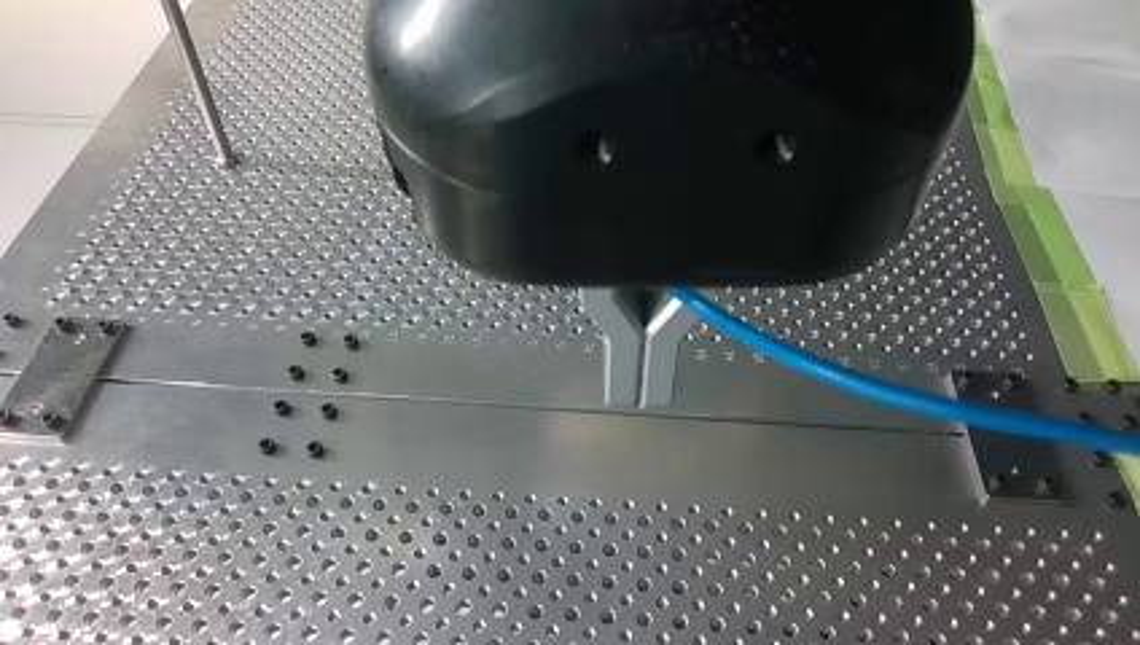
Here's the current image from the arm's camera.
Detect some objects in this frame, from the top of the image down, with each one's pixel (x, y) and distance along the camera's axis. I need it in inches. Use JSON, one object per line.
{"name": "metal rod", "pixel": [227, 159], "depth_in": 27.5}
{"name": "metal bracket plate", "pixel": [47, 399], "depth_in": 21.0}

